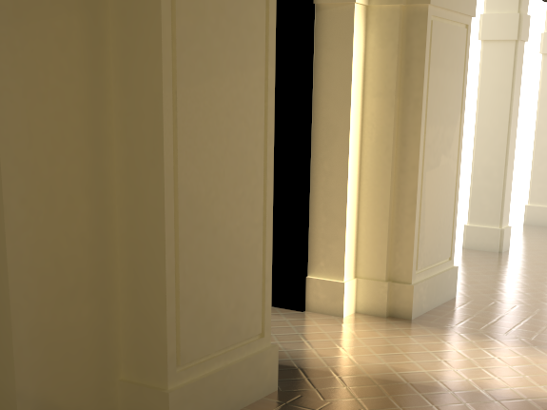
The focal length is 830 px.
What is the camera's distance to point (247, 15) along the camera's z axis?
660 cm

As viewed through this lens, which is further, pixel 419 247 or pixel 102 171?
pixel 419 247

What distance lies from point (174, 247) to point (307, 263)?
4.24 metres

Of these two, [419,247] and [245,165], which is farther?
[419,247]

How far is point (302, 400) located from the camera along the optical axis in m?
7.06

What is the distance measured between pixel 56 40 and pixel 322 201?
4867mm

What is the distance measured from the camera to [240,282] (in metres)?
6.79

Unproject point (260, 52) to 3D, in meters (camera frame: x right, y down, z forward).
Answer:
(-0.10, -1.18, 6.78)

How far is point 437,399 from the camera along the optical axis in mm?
7143

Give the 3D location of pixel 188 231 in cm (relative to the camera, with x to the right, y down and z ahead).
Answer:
(-62, 20, 618)

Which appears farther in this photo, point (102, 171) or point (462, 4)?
point (462, 4)

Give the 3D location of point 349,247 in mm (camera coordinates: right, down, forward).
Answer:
(909, 511, 9937)

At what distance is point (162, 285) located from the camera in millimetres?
6021

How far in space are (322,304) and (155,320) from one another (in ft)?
13.8

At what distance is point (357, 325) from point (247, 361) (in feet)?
9.54

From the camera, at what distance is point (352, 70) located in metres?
9.60

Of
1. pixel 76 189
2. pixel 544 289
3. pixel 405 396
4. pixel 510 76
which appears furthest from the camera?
pixel 510 76

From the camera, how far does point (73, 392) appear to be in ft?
19.4

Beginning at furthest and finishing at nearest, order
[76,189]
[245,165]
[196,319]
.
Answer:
1. [245,165]
2. [196,319]
3. [76,189]

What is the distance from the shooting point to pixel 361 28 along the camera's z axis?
9.70 metres

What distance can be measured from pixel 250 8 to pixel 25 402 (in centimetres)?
335

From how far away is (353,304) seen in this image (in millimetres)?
10091

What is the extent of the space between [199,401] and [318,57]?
4.84 meters
